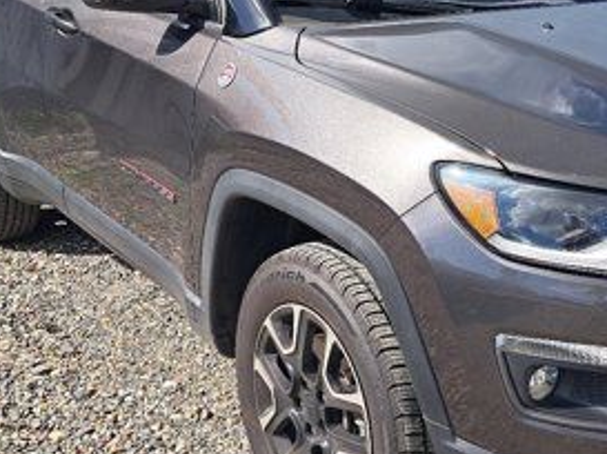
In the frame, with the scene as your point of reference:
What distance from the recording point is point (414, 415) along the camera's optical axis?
7.73 ft

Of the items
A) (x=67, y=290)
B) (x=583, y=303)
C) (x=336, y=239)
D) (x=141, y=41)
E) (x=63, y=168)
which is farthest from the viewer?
(x=67, y=290)

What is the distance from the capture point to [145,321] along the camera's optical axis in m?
4.23

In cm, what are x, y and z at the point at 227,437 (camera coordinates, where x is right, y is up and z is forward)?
(-23, -66, 340)

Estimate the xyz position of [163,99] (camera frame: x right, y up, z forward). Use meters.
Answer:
(-0.40, 0.37, 3.10)

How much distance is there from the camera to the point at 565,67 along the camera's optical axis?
98.4 inches

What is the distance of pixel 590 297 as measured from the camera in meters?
2.07

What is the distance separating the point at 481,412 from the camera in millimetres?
2211

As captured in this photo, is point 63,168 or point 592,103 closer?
point 592,103

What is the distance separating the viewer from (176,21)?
122 inches

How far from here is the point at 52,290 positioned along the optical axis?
15.0 feet

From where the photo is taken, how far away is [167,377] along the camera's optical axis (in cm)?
379

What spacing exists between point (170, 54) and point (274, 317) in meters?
0.87

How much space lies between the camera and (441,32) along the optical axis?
108 inches

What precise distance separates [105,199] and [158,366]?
0.66 meters

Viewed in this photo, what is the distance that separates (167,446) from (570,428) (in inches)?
62.0

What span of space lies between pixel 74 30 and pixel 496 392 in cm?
212

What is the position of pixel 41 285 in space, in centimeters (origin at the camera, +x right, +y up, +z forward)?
(-110, -24, 462)

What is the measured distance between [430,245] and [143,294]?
248 cm

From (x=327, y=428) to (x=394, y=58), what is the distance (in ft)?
3.05

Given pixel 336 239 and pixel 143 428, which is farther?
pixel 143 428

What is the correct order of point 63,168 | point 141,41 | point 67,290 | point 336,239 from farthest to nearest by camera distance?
point 67,290
point 63,168
point 141,41
point 336,239
